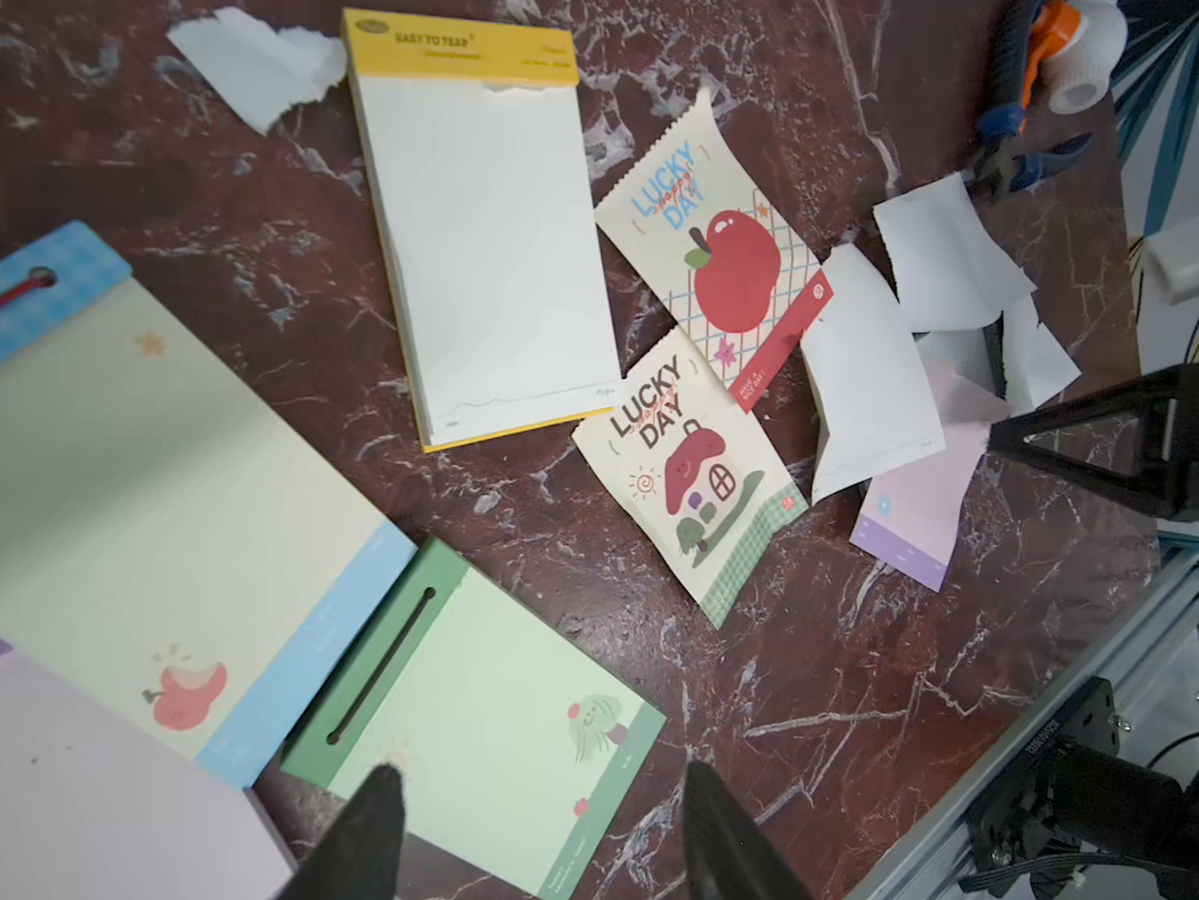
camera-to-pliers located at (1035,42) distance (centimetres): 36.7
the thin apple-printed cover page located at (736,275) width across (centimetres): 12.2
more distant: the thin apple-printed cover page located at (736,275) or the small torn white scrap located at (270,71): thin apple-printed cover page
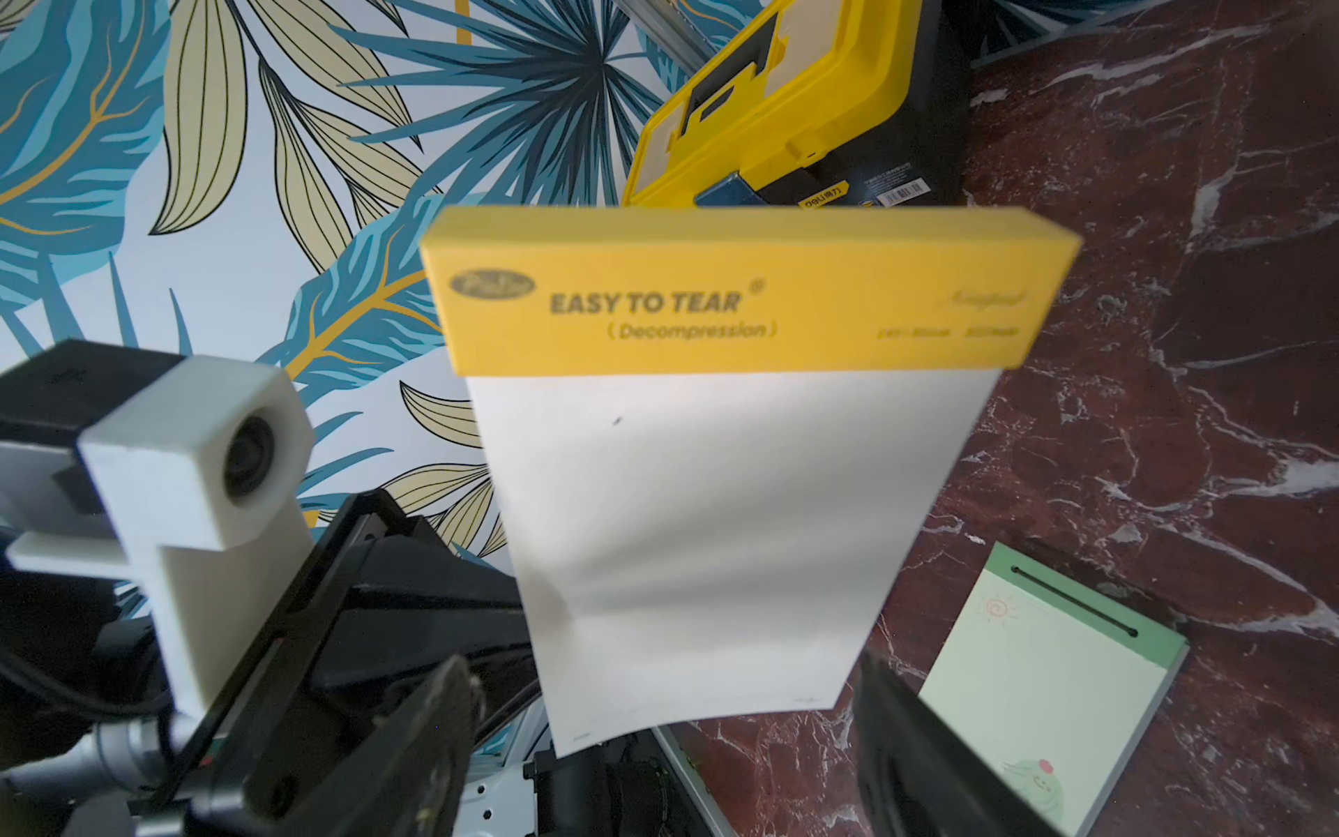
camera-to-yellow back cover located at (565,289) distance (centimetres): 6.4
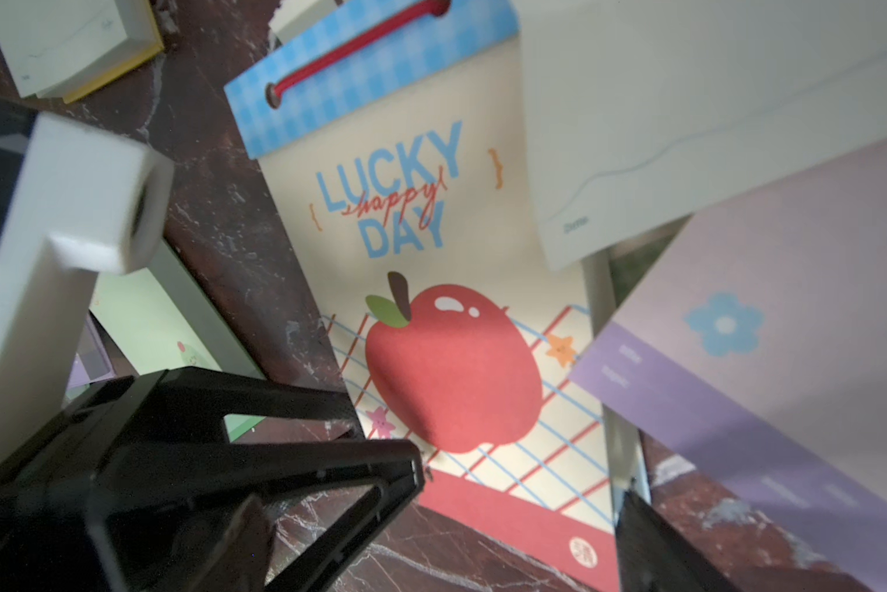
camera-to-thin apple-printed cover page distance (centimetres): 11.0
